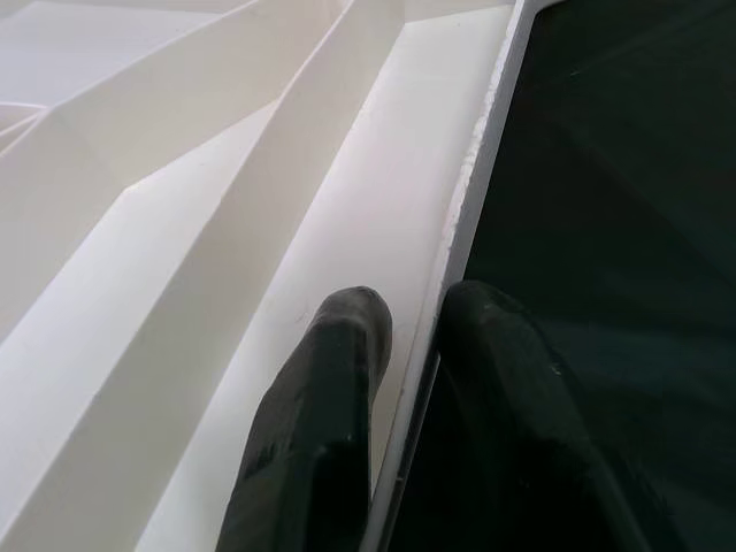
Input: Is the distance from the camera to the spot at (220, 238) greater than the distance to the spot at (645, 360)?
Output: yes
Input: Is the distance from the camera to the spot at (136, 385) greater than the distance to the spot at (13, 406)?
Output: no
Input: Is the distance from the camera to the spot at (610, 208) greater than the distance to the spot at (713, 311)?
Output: yes
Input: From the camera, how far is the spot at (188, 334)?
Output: 11.5 cm
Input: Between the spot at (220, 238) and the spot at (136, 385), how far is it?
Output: 4.3 cm
